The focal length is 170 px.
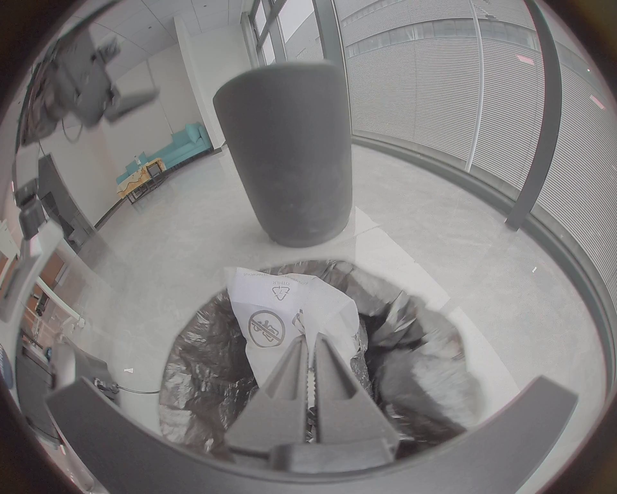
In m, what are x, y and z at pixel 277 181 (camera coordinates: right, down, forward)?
(-0.064, -0.144, 0.343)

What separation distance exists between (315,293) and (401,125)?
1265mm

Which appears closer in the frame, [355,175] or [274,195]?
[274,195]

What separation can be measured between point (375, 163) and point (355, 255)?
74.9 cm

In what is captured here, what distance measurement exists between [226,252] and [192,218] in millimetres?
491

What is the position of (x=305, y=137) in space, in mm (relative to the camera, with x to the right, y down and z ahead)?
(-3, -208, 278)

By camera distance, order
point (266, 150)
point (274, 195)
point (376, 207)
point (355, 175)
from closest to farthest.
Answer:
point (266, 150), point (274, 195), point (376, 207), point (355, 175)

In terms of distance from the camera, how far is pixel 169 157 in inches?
95.35

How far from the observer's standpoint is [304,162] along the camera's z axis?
12.36 inches

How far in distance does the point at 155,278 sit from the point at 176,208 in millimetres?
720

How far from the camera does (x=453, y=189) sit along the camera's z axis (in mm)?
601

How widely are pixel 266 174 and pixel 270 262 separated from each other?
0.258 meters

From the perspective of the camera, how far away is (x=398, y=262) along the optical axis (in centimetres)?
40.9

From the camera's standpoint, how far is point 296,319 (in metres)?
0.082

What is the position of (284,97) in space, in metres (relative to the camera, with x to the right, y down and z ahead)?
(-0.039, -0.253, 0.219)

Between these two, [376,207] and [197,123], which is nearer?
[376,207]

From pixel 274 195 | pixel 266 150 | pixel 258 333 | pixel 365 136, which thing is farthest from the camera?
pixel 365 136

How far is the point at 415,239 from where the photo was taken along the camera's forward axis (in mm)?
452

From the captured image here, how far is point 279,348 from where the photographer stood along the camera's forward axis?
81mm

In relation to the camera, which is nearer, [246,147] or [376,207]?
[246,147]

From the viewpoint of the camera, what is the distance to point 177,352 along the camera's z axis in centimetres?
10.9

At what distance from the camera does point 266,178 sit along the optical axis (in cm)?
34.3

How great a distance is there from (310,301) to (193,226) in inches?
36.02
